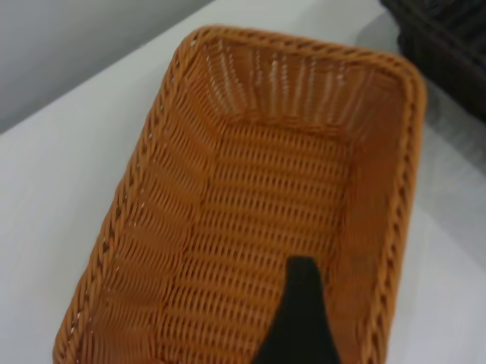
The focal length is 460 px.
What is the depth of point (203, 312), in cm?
36.4
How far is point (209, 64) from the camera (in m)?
0.393
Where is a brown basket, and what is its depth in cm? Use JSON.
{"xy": [258, 213], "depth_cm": 39.2}
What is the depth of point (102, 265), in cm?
31.2
